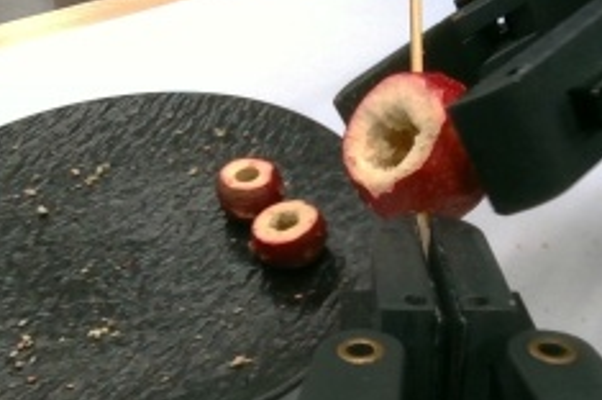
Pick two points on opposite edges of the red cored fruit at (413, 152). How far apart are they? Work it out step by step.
Physical size ≈ 2.7 cm
Edges: (413, 73), (413, 211)
Apparent size = 211 - 73 = 138 px
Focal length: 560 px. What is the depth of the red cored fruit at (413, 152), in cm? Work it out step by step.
Distance = focal length × physical size / apparent size = 560 × 2.7 / 138 = 11.0 cm
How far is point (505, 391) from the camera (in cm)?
7.1
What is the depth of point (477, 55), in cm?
15.3
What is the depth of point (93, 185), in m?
0.258
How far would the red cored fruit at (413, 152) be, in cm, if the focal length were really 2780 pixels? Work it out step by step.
Distance = focal length × physical size / apparent size = 2780 × 2.7 / 138 = 54.4 cm
